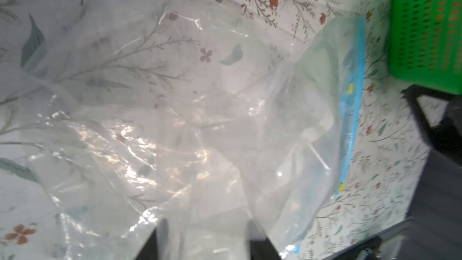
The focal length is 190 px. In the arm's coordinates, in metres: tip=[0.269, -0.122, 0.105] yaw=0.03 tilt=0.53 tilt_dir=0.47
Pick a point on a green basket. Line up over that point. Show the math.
Green basket: pixel (437, 21)
Where the gripper would land: (163, 158)
Offset right in the image: about 0.336 m
Offset up in the image: about 0.122 m
Image right, in the arm's axes = (cos(yaw), sin(yaw)) = (cos(0.03), sin(0.03)) = (1.000, 0.030)
Image up, in the arm's axes = (-sin(yaw), cos(yaw)) = (-0.030, 1.000)
Move = offset right * image right + offset up * image up = 0.336 * (1.000, 0.030) + 0.122 * (-0.030, 1.000) = (0.332, 0.132) m
Goal = tip + move = (0.269, -0.122) + (0.332, 0.132) = (0.601, 0.010) m
Length of the move = sqrt(0.332^2 + 0.132^2) = 0.357 m
Lined up before the move (within 0.02 m)? 0.357 >= 0.02, so no
